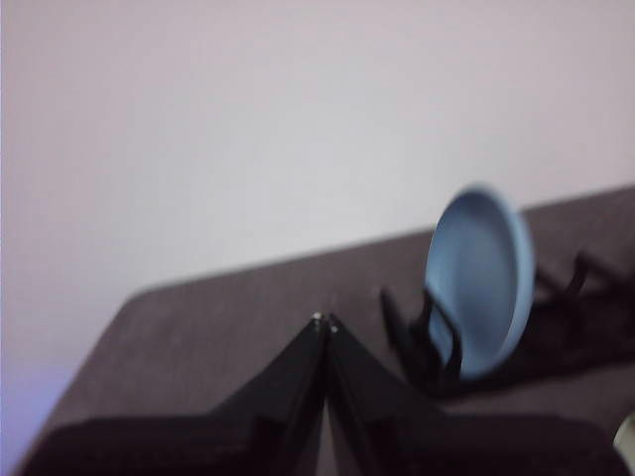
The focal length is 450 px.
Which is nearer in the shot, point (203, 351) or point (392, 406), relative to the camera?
point (392, 406)

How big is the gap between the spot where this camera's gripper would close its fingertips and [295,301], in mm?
566

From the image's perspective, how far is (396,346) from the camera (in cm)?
52.0

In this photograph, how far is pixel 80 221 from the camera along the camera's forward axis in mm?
788

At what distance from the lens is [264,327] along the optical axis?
2.115 ft

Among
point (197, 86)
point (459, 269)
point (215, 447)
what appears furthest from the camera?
point (197, 86)

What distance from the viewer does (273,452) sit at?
0.216 feet

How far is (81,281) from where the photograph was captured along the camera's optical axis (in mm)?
822

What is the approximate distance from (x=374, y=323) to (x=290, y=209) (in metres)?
0.306

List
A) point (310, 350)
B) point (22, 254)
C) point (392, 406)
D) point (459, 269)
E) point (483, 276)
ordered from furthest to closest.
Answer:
point (22, 254), point (459, 269), point (483, 276), point (310, 350), point (392, 406)

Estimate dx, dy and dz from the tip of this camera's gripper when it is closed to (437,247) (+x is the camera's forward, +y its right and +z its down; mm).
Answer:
(405, 134, -16)

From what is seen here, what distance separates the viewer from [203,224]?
814mm

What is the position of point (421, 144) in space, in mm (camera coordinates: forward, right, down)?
(810, 173, -170)

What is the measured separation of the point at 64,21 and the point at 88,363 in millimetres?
518

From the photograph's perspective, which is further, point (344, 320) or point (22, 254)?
point (22, 254)

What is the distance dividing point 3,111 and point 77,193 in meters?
0.165

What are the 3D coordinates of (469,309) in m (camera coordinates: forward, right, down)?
(0.491, 0.158, 0.078)

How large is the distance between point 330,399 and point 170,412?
47.4cm

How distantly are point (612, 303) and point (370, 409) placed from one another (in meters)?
0.557

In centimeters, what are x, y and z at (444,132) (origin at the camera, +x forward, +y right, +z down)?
(80.7, 21.5, -19.0)

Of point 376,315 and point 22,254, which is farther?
point 22,254

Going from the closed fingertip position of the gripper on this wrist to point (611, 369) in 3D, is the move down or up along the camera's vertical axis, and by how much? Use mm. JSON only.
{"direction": "down", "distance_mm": 105}

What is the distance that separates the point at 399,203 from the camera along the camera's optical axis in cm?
84.6

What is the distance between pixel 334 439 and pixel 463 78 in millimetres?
777

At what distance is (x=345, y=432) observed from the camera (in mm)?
93

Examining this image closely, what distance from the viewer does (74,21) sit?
69.3 cm

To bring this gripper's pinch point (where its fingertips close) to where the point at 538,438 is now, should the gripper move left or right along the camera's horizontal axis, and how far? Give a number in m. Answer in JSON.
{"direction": "right", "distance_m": 0.025}
